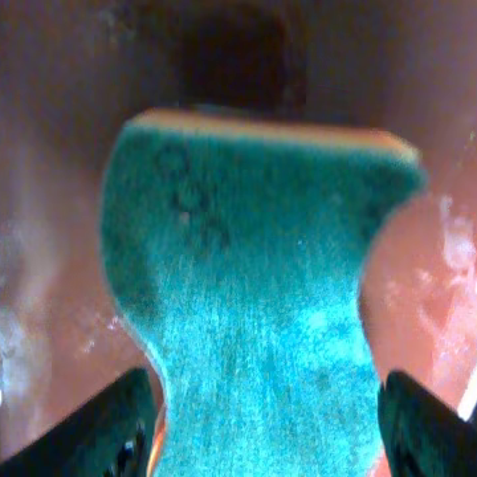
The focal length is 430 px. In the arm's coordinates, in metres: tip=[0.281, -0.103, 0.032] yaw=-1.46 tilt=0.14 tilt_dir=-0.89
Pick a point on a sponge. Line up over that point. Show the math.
Sponge: pixel (247, 200)
Where the gripper would land: (257, 367)
Offset right in the image ≈ -0.002 m
Offset up in the image ≈ 0.042 m
Image right, in the arm's axes = (cos(yaw), sin(yaw)) = (cos(-1.46), sin(-1.46)) = (0.111, -0.994)
Image up, in the arm's axes = (-sin(yaw), cos(yaw)) = (0.994, 0.111)
Move = offset right × image right + offset up × image up = -0.002 × (0.111, -0.994) + 0.042 × (0.994, 0.111) = (0.042, 0.007) m
Goal = tip + move = (0.281, -0.103) + (0.042, 0.007) = (0.323, -0.096) m
Length of the move = √(0.042² + 0.007²) = 0.043 m
Lined up already (within 0.02 m)? 0.043 ≥ 0.02, so no
